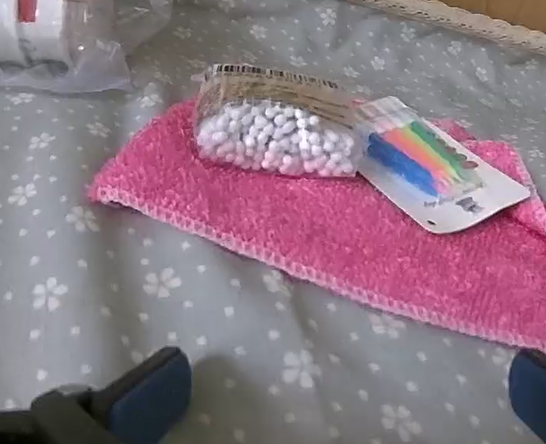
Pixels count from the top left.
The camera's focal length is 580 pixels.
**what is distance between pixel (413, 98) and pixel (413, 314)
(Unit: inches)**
8.9

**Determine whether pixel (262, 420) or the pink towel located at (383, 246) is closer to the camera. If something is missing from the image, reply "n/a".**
pixel (262, 420)

